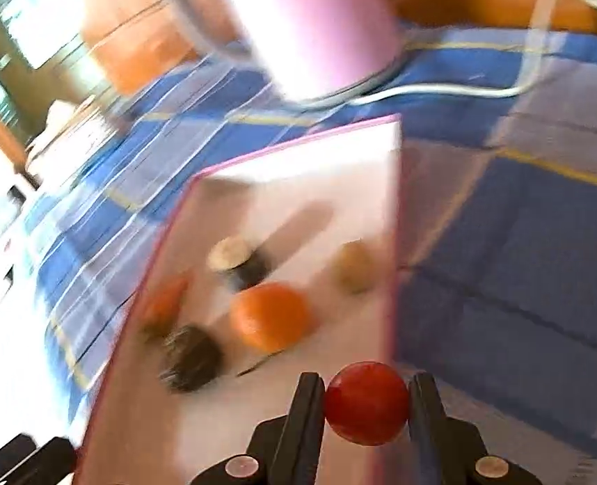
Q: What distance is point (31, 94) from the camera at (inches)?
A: 136.5 inches
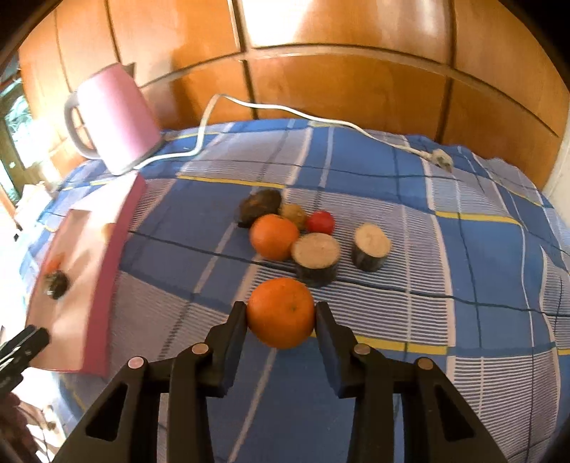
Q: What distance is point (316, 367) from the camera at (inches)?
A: 5.0 inches
